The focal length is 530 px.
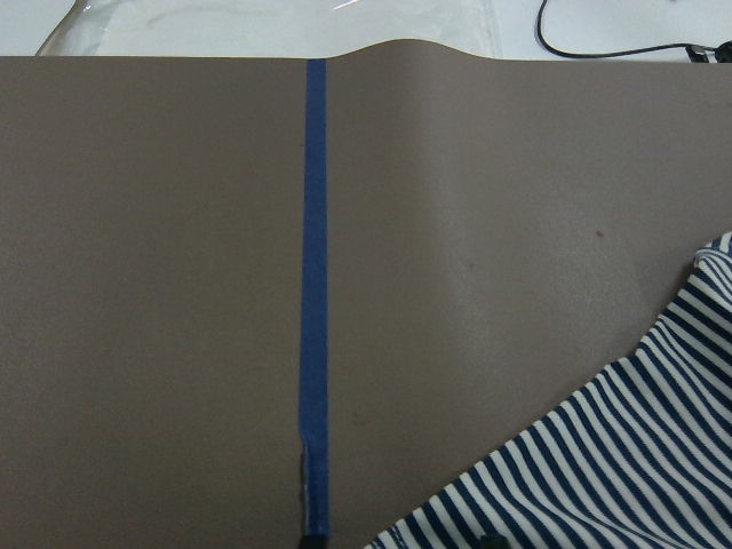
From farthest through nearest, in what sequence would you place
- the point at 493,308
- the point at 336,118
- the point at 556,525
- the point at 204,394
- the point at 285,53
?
1. the point at 285,53
2. the point at 336,118
3. the point at 493,308
4. the point at 204,394
5. the point at 556,525

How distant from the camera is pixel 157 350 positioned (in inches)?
7.61

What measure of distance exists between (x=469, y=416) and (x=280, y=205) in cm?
11.7

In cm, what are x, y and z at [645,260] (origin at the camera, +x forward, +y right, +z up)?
(22.4, 11.8, 0.7)

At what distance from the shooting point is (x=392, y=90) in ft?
0.883

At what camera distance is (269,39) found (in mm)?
453

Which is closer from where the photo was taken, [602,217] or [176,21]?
[602,217]

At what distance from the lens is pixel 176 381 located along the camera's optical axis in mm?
187

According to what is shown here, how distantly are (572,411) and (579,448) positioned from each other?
1.3 cm

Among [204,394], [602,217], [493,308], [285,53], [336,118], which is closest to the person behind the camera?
[204,394]

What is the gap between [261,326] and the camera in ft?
0.655

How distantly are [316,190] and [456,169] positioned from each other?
0.065 m

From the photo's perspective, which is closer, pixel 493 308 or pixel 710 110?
pixel 493 308

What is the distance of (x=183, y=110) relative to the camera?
0.847 ft

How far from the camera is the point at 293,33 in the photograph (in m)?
0.459

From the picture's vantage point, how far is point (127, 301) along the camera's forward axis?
0.667 feet

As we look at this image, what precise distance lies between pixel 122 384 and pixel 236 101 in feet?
0.486

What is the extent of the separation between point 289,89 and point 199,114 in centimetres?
4.7

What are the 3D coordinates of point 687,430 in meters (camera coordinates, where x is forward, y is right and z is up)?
(0.184, 0.111, -0.053)

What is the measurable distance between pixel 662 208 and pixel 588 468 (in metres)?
0.128

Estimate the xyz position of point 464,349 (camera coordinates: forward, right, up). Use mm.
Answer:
(198, 37, -27)

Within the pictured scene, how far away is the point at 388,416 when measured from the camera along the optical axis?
183 millimetres

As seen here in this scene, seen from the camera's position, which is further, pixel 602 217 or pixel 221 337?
pixel 602 217
